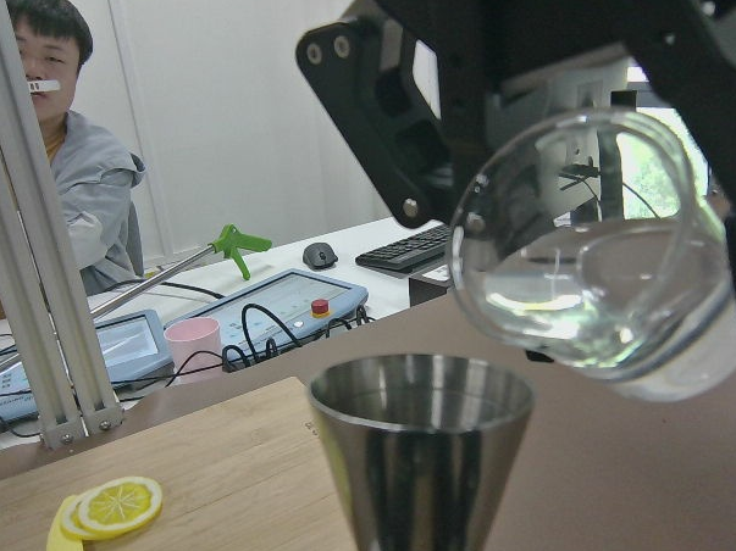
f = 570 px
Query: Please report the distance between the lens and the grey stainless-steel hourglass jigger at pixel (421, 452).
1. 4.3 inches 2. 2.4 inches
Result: 1.
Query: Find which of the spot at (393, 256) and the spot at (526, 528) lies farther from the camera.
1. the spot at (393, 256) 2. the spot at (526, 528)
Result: 1.
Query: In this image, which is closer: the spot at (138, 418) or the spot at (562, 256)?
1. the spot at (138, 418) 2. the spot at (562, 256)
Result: 2.
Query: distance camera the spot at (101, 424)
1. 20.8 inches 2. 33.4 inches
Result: 1.
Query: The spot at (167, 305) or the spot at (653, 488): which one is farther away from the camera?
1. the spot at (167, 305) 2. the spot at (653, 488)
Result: 1.
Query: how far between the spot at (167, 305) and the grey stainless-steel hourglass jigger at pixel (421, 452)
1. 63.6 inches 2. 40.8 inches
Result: 2.
